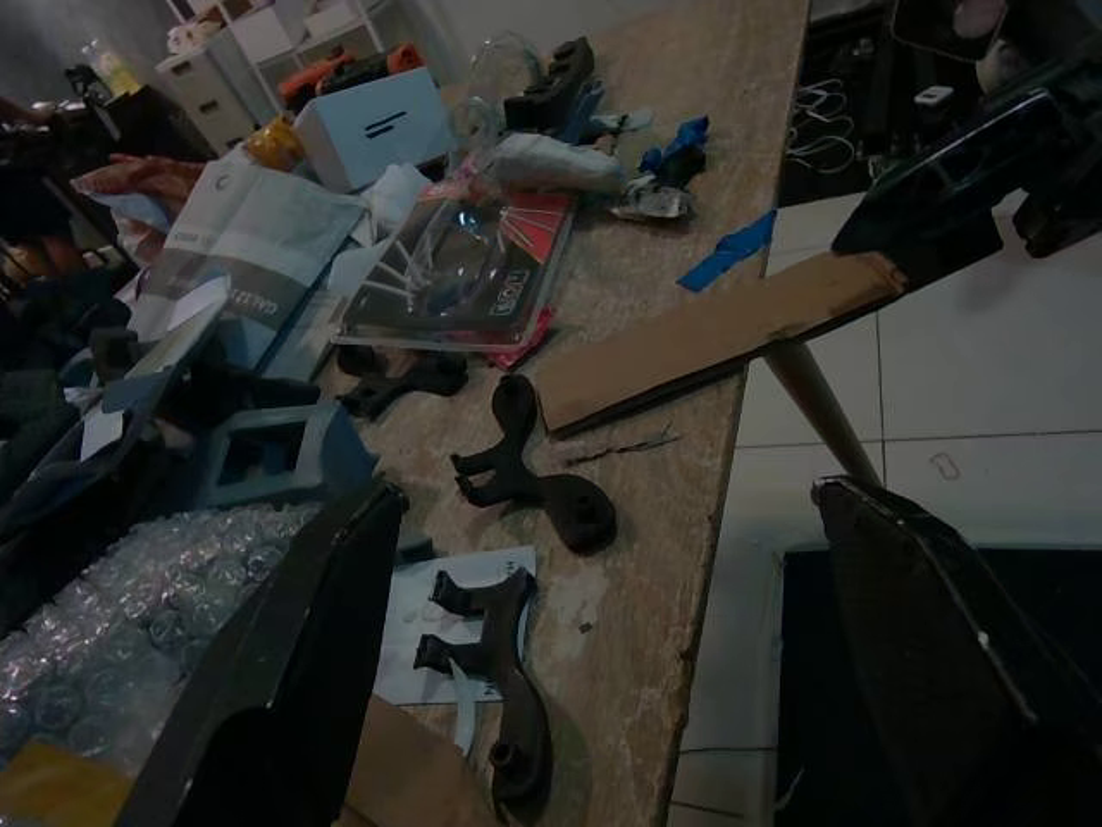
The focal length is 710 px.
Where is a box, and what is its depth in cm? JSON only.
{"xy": [376, 124], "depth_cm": 54.5}
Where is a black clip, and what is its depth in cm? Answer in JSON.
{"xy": [579, 509], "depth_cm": 24.8}
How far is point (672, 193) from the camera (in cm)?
38.5
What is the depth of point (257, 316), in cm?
44.1
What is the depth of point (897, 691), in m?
0.081
